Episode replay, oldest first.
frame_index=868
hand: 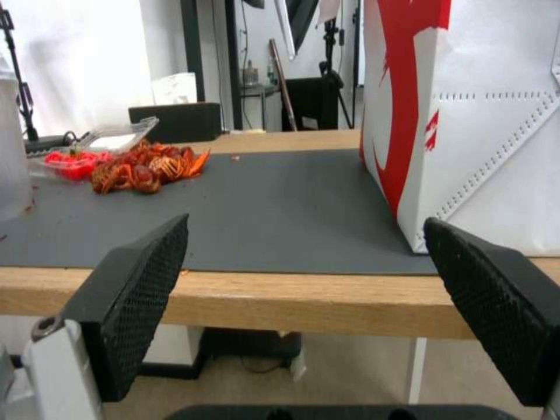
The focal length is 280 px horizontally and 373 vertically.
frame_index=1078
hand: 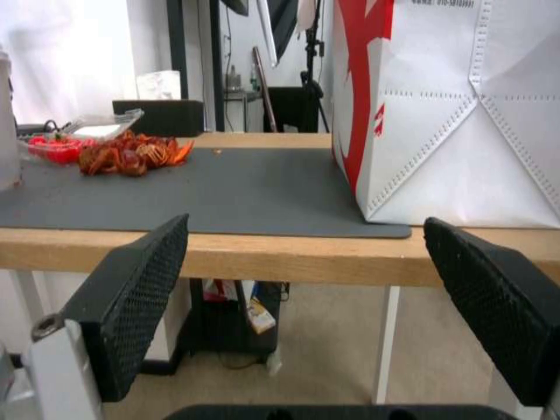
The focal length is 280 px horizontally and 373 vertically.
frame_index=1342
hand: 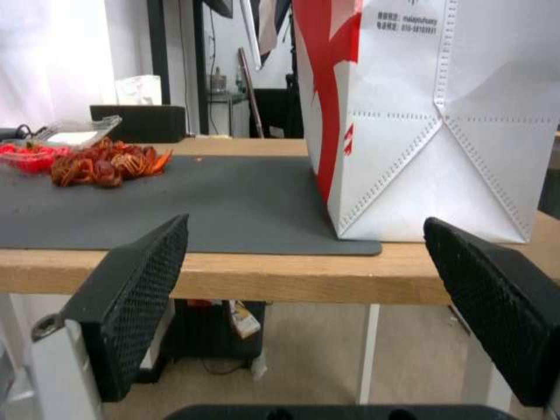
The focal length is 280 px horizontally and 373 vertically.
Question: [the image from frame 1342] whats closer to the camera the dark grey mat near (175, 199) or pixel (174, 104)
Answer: That's the dark grey mat near (175, 199).

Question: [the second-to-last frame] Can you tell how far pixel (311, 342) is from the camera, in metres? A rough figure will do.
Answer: Estimated at 1.34 m.

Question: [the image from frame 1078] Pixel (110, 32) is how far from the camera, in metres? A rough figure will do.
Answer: It's roughly 0.82 m from the lens.

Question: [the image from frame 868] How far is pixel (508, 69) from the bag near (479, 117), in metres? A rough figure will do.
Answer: Roughly 0.03 m in a straight line.

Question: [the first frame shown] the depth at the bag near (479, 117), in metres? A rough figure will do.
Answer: 0.20 m from the camera.

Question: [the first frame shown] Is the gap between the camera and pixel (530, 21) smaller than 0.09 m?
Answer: No

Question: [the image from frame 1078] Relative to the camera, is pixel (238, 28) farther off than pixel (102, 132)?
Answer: Yes

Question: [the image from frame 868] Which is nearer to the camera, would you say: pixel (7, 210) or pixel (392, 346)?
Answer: Pixel (7, 210), it seems.

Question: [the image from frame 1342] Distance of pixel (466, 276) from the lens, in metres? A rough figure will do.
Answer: 0.09 m from the camera.

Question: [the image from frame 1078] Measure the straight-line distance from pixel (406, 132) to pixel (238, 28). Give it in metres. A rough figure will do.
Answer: About 2.78 m apart.

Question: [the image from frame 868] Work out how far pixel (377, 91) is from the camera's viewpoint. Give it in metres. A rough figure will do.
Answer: 0.31 m, roughly.

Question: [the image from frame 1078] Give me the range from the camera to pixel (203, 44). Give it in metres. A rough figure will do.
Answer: 1.28 m from the camera.

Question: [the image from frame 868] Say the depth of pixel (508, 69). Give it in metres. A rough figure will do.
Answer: 0.19 m, roughly.

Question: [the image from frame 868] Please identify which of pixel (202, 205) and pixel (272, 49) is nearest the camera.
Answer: pixel (202, 205)

